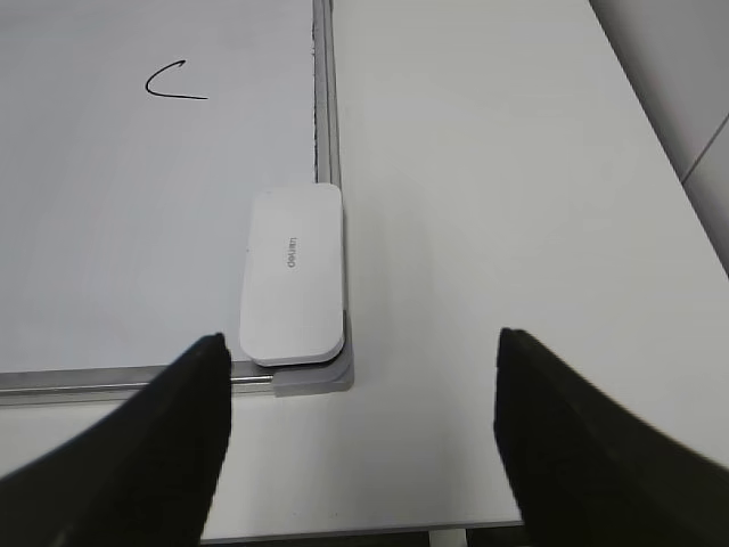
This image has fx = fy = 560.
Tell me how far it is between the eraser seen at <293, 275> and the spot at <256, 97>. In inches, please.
~8.4 inches
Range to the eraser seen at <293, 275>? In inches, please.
The eraser seen at <293, 275> sits about 13.0 inches away.
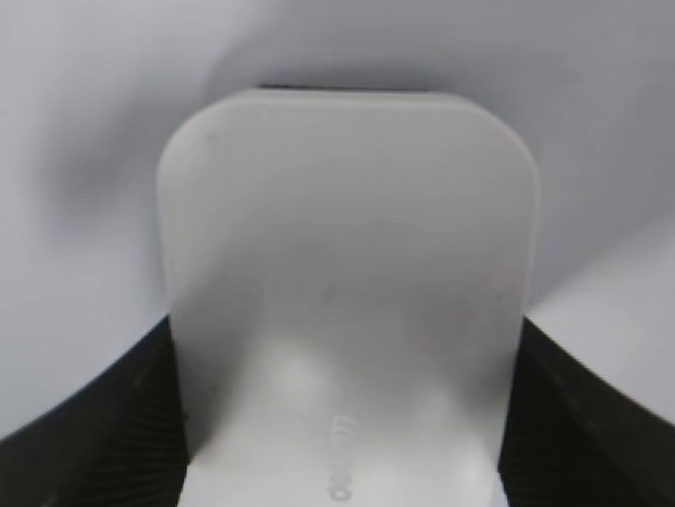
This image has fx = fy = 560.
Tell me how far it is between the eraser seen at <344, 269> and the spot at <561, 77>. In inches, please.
~2.4 inches
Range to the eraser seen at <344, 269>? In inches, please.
The eraser seen at <344, 269> sits about 3.9 inches away.
